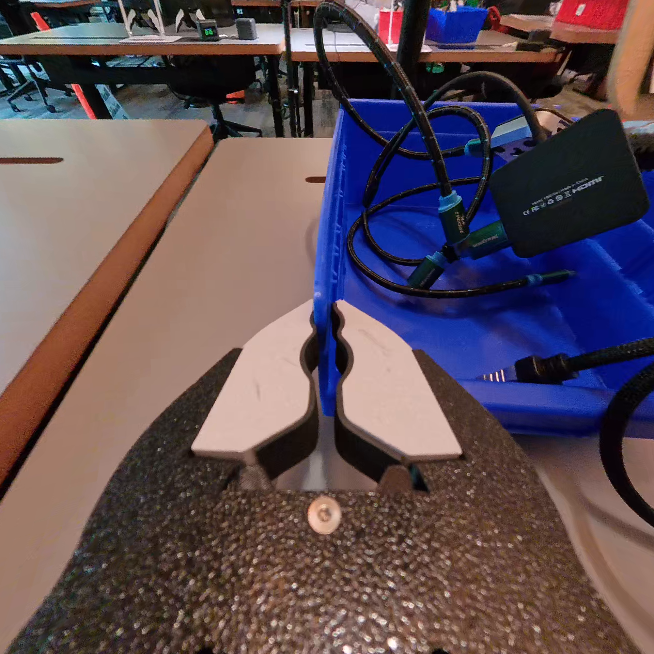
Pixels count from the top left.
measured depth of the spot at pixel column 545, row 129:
17.4 cm
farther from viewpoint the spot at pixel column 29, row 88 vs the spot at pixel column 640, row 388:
the spot at pixel column 29, row 88
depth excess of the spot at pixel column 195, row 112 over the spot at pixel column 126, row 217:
257.1 cm
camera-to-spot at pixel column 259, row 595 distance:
4.0 cm
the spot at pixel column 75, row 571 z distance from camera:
4.5 cm
